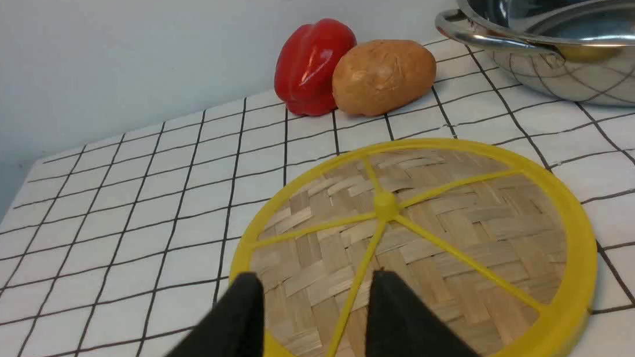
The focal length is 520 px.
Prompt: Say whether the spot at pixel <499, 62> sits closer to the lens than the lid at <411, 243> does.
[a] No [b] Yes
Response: [a] No

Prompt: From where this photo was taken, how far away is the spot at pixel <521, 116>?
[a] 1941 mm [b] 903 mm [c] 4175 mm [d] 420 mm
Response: [d] 420 mm

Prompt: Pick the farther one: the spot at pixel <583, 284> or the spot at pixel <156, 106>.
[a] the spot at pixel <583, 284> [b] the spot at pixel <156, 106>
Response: [b] the spot at pixel <156, 106>

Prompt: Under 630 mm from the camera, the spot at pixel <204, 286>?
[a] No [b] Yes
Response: [b] Yes

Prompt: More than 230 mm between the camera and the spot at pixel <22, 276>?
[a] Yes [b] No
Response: [a] Yes

